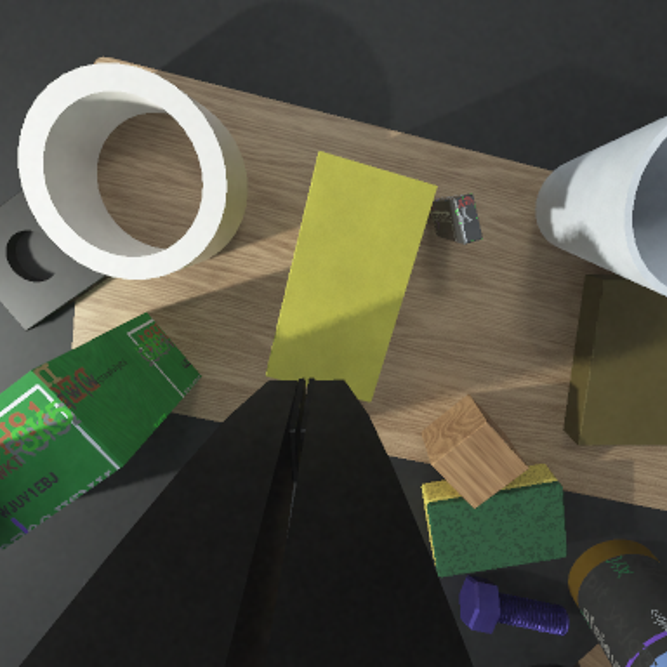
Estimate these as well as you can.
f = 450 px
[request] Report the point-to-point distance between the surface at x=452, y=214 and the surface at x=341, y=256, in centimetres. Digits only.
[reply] 5.7
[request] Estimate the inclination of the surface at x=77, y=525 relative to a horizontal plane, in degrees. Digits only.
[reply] 0
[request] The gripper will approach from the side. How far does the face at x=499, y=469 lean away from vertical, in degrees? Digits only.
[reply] 90
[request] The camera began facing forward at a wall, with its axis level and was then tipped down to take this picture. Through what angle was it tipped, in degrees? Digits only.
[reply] 75
